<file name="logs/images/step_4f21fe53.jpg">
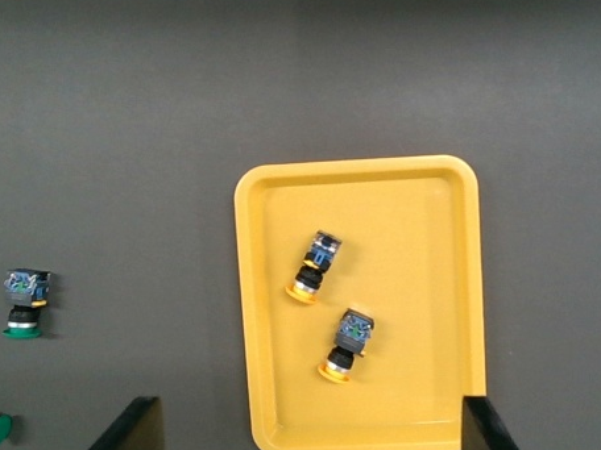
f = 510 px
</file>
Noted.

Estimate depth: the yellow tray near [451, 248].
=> roughly 57.6 cm
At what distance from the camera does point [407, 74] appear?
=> roughly 57.5 cm
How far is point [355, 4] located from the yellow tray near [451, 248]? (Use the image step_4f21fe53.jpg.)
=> roughly 29.8 cm
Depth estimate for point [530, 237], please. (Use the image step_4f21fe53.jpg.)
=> roughly 56.8 cm
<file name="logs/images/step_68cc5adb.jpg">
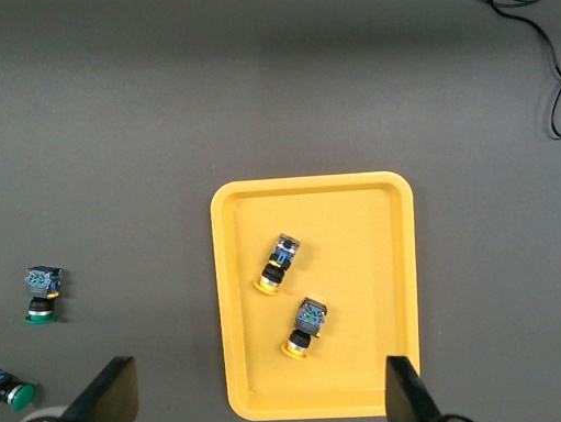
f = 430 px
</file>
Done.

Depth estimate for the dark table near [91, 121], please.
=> roughly 60.2 cm
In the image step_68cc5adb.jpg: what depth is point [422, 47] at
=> roughly 56.7 cm
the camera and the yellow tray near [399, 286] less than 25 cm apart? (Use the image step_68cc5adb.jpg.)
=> no
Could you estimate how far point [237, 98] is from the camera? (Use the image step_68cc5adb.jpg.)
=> roughly 58.7 cm
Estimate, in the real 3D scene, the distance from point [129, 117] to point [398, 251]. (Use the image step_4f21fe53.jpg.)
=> roughly 35.1 cm
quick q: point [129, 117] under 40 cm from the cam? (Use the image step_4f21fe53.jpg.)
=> no
